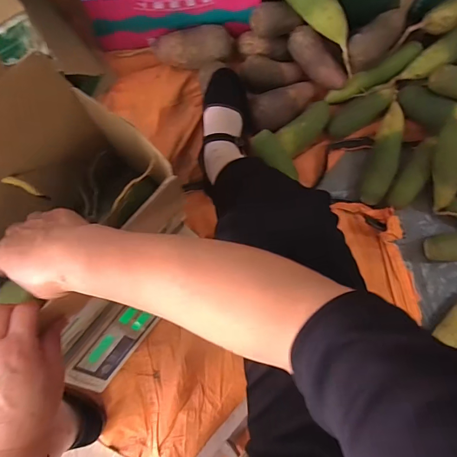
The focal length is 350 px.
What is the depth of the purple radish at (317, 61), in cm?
69.7
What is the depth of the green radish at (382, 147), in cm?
72.0
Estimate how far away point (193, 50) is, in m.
0.691
